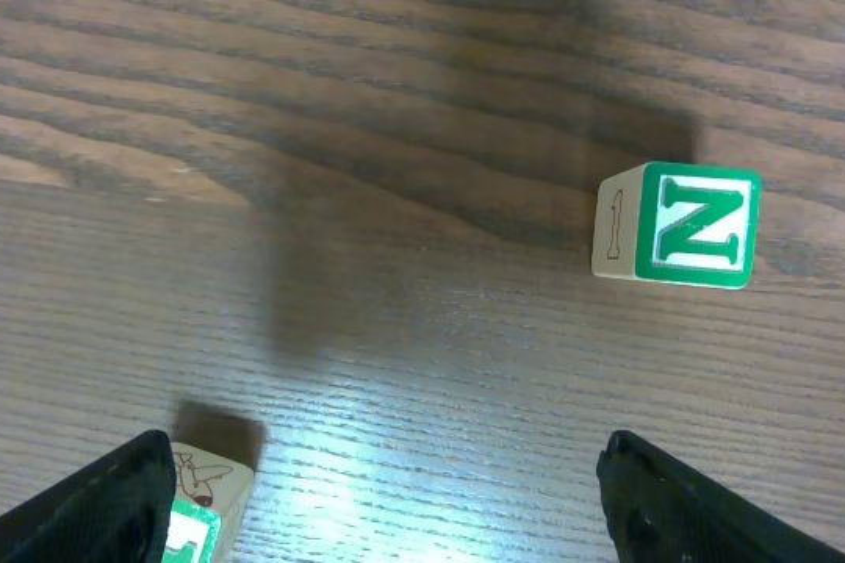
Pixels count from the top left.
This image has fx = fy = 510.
From the end effector fingertips to the cube at (676, 216) it is 9.3 centimetres.
